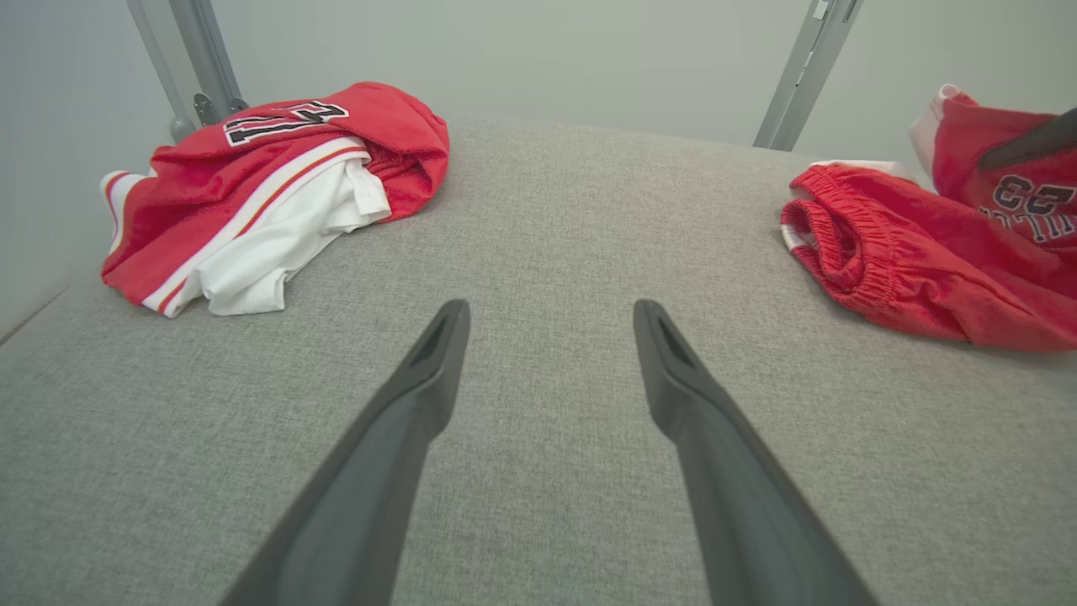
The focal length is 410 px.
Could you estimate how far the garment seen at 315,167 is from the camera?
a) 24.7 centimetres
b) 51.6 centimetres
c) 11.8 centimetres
a) 24.7 centimetres
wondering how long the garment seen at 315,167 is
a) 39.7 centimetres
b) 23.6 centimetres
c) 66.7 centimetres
b) 23.6 centimetres
